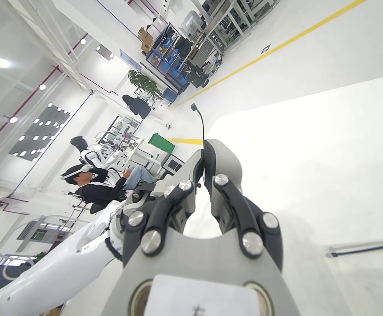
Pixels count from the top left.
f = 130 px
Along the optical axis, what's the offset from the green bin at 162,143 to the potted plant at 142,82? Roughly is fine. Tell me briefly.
227 cm behind.
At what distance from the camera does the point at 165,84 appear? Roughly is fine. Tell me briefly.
Roughly 474 cm.
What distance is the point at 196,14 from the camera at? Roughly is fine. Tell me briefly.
Close to 342 cm.
